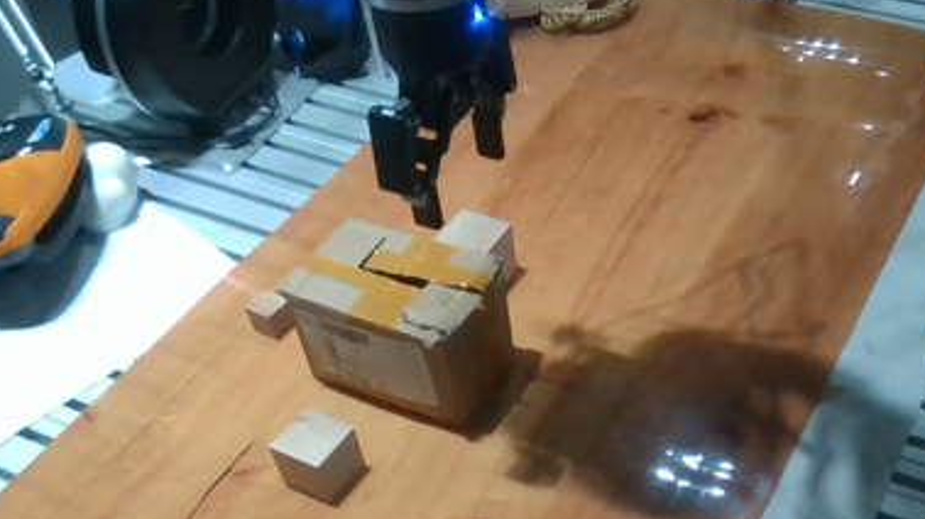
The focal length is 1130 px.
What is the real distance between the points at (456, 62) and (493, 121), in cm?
11.4
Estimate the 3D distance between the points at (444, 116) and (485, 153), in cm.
10.7
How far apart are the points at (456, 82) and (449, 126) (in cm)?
3.1
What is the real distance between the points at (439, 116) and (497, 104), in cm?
7.6
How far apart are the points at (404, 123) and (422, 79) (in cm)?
3.2
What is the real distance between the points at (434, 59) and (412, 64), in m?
0.016
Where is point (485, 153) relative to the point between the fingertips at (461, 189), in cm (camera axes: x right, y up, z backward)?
1.6, 3.3, -2.5
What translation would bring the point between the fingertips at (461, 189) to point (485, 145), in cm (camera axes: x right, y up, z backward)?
1.6, 3.7, -1.9
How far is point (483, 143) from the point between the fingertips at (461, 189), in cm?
4.6
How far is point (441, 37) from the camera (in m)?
0.708
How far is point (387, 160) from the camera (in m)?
0.744
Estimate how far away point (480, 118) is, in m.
0.840
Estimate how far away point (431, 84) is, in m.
0.740
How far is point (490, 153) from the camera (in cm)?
86.0
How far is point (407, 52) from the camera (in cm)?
71.7
